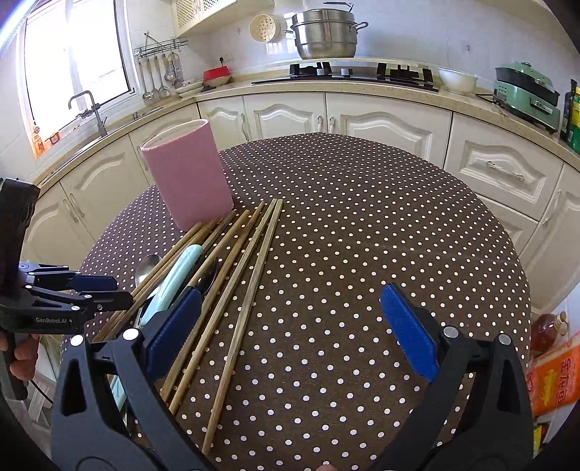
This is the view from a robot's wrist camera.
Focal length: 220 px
Input: So how far is the pink cylindrical holder located at (189, 174) from the brown dotted cloth located at (363, 217)?
Output: 21 cm
Input: From this vantage point, how far off is the pink cylindrical holder located at (189, 174)?
Output: 22 cm
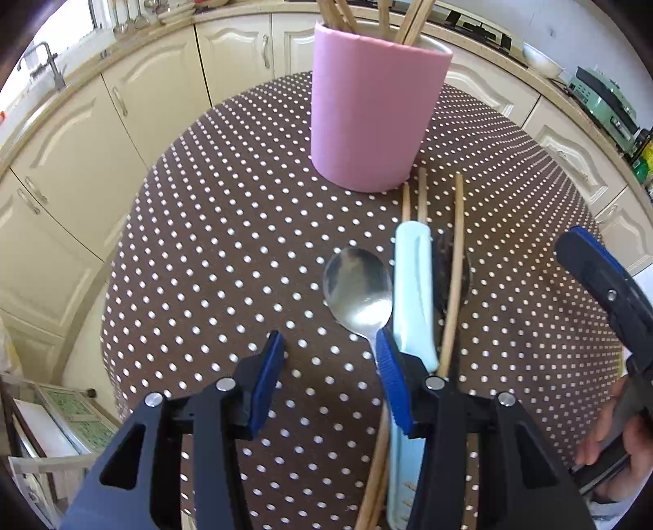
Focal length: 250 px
Input: So how far is the pink holder located at (374, 109) from the metal spoon located at (357, 285)?
Output: 10 cm
Input: From this vantage point, how far off is the metal spoon located at (357, 285)?
Output: 15 cm
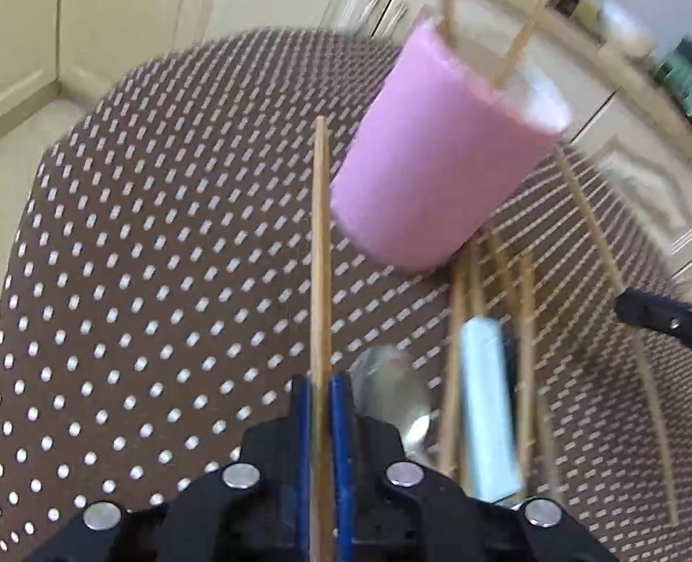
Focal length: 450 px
Input: So how far is the pale-handled utensil located at (486, 392) from the spoon located at (392, 392)?
Output: 5 cm
Input: From this vantage point, how far off is the spoon located at (392, 392)?
Output: 20 cm
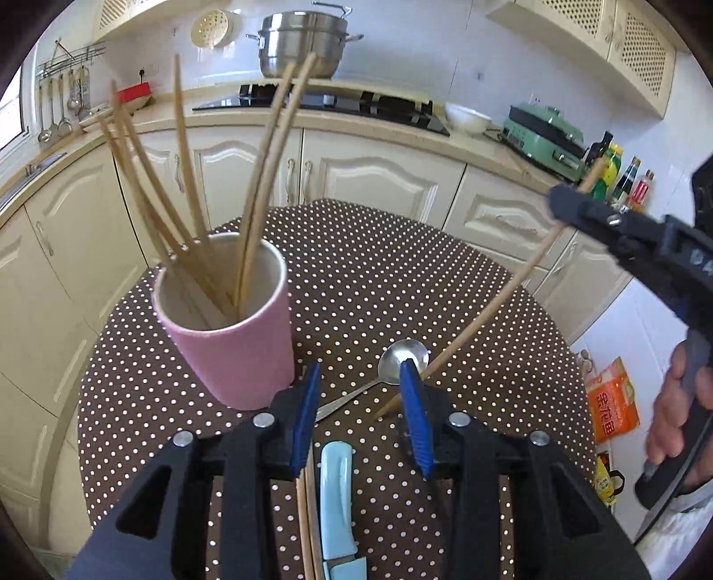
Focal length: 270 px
Input: So how far is the point at (267, 397) from the metal spoon located at (391, 361)?
Output: 11 cm
Input: From this vantage point, how far off is the light blue knife handle located at (336, 495)?
Output: 15 cm
